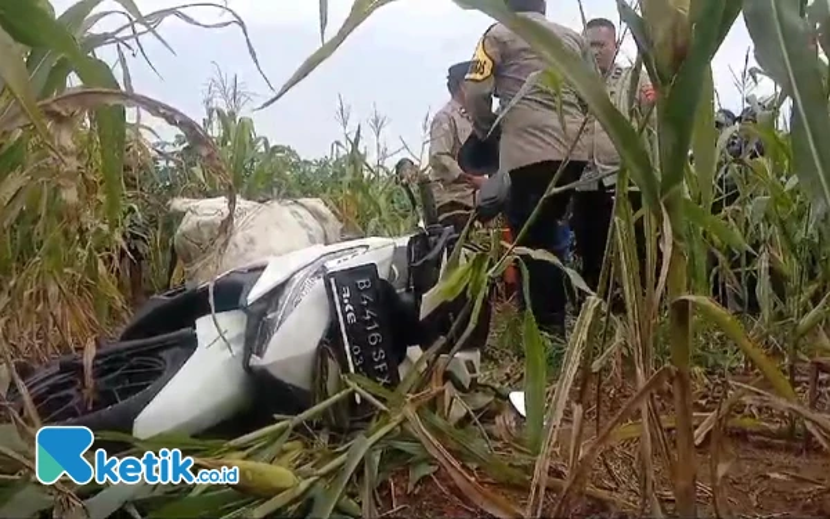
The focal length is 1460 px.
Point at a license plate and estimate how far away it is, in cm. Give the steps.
Location: (364, 323)
Endpoints: (349, 269), (381, 384)
Size in the image = √((381 − 349)² + (384 − 269)²) = 119 px
Real size ≈ 30.4 cm
Depth = focal length × real size ÷ size in the image = 1460 × 30.4 ÷ 119 = 373.0 cm
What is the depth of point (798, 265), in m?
4.12
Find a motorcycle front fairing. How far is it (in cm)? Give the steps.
Location: (238, 338)
Endpoints: (139, 438), (382, 238)
Size in the image = √((382 − 139)² + (438 − 238)²) = 315 px
Real size ≈ 79.8 cm
Depth = focal length × real size ÷ size in the image = 1460 × 79.8 ÷ 315 = 369.9 cm
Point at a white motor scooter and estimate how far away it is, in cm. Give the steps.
Location: (266, 338)
Endpoints: (17, 408), (465, 296)
Size in the image = √((465 − 17)² + (408 − 296)²) = 462 px
Real size ≈ 118.5 cm
Depth = focal length × real size ÷ size in the image = 1460 × 118.5 ÷ 462 = 374.5 cm
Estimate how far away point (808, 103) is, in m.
2.80
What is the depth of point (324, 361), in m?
3.68
